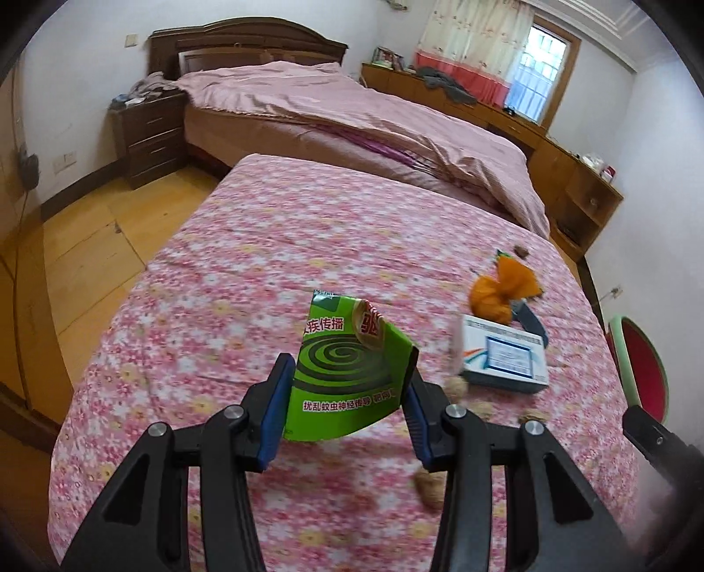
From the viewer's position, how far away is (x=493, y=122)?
2.196 metres

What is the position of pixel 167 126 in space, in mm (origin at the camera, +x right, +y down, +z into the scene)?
(-1029, -937, 1068)

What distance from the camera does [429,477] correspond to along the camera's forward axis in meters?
0.121

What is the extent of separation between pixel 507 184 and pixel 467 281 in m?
0.598

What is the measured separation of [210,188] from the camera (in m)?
1.241

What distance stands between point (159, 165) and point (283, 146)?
0.933 metres

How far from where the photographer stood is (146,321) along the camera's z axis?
0.152m

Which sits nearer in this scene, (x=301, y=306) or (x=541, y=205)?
(x=301, y=306)

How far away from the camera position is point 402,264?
252 millimetres

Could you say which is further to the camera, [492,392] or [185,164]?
[185,164]

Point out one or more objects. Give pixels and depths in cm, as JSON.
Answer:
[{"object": "torn green mosquito-coil box", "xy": [343, 348], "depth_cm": 10.7}, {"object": "nightstand", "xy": [154, 137], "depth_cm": 104.1}, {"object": "pink floral bedspread", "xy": [264, 264], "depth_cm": 21.3}]

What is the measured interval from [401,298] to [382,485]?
0.474 ft

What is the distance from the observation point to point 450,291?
0.241 meters

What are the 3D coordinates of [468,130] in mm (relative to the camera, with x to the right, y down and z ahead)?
(788, -1056, 1425)

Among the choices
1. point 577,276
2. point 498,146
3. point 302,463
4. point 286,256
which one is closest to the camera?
point 302,463

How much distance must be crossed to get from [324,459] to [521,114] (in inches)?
144.70

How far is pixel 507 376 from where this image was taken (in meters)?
0.163

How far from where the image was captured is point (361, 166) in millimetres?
812
